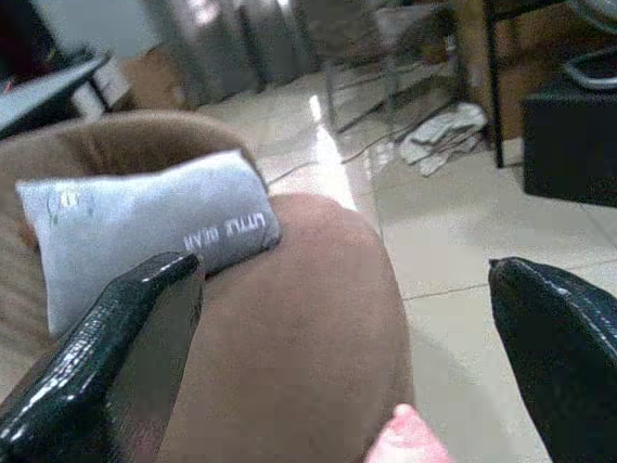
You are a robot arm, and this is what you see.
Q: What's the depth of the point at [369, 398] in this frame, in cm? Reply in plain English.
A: About 55.3 centimetres from the camera.
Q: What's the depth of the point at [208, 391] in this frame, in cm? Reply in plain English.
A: About 59.8 centimetres from the camera.
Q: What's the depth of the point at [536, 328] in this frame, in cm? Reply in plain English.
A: About 8.4 centimetres from the camera.
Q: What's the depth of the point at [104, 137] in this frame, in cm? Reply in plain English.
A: About 87.8 centimetres from the camera.
